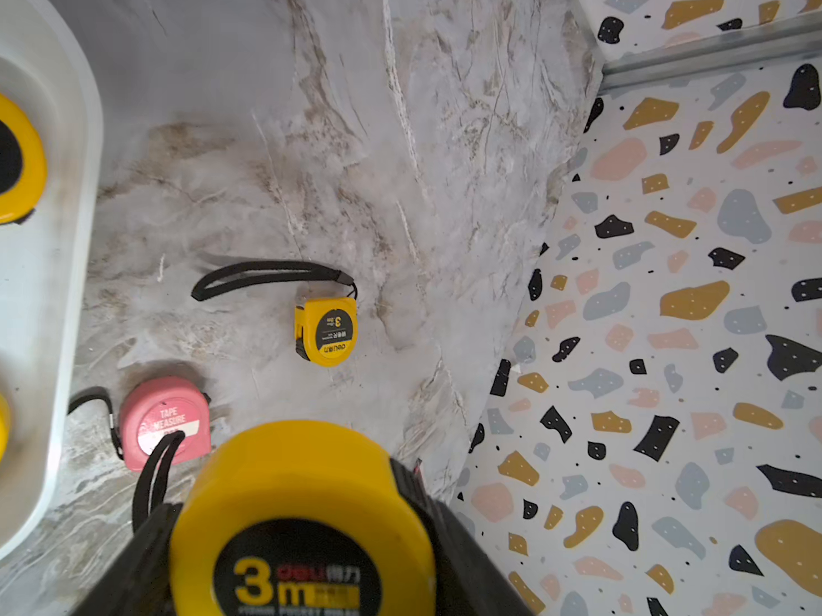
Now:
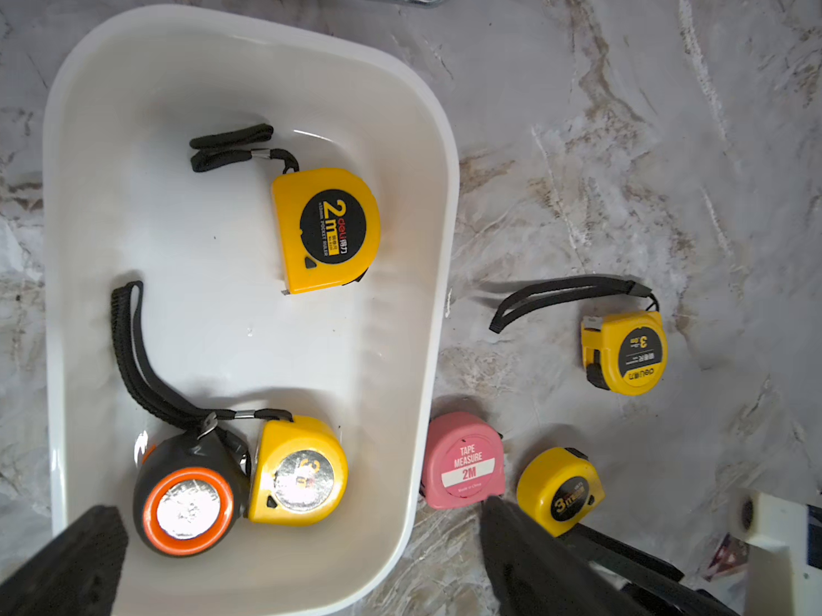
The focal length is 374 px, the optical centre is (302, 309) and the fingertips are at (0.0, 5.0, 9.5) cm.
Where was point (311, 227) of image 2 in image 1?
out of view
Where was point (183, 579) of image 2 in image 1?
out of view
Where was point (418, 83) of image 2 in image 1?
out of view
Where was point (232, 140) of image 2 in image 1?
out of view
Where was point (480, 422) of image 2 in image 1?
[187, 386]
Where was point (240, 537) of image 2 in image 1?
out of view
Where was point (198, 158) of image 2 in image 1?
out of view
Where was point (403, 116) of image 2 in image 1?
[37, 38]
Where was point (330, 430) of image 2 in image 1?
out of view
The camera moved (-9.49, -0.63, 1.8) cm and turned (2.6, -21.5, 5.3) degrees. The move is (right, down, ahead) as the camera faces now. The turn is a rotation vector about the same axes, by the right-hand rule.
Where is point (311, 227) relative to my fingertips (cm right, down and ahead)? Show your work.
Same point in image 1: out of view, so can't triangulate
Estimated depth ≈ 19.0 cm
Right of the camera ≈ 0.5 cm
Down from the camera ≈ -3.9 cm
From the fingertips = (right, down, depth) − fingertips = (0.5, -3.9, 19.0) − (0.0, 5.0, 9.5) = (0.5, -8.9, 9.5) cm
Between the fingers? no
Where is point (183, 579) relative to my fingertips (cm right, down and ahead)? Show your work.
Same point in image 1: out of view, so can't triangulate
Estimated depth ≈ 19.3 cm
Right of the camera ≈ -6.1 cm
Down from the camera ≈ 13.0 cm
From the fingertips = (right, down, depth) − fingertips = (-6.1, 13.0, 19.3) − (0.0, 5.0, 9.5) = (-6.1, 8.0, 9.8) cm
Between the fingers? no
